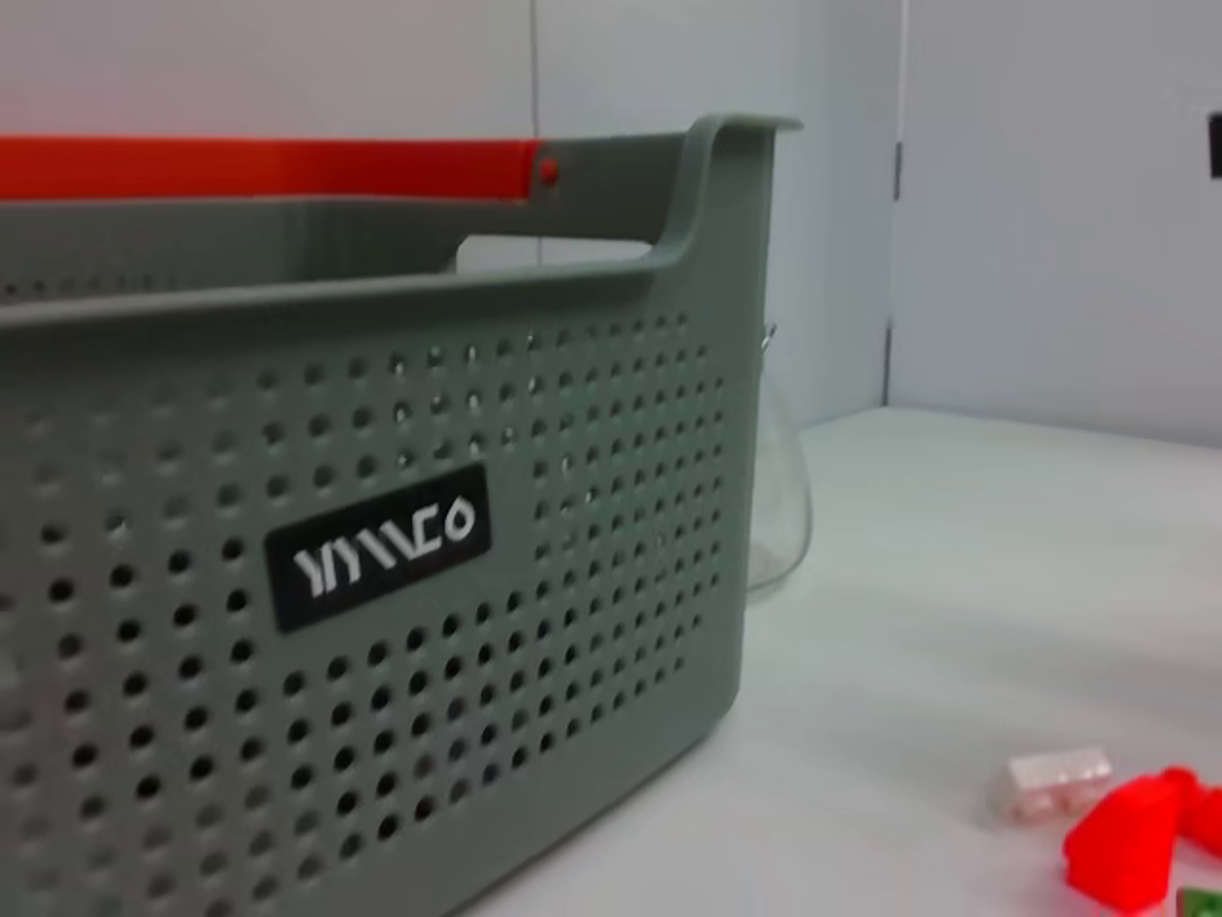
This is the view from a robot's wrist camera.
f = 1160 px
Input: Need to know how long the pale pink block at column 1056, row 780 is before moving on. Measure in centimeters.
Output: around 3.3 centimeters
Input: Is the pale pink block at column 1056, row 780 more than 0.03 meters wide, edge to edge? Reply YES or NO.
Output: NO
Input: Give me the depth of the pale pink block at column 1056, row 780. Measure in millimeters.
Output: Maybe 331 millimeters.
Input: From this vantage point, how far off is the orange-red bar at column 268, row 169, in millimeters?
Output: 485 millimeters from the camera.
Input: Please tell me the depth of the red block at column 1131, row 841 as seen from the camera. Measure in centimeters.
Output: It's roughly 28.8 centimeters from the lens.
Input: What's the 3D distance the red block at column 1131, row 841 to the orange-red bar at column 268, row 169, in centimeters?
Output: My estimate is 39.6 centimeters.
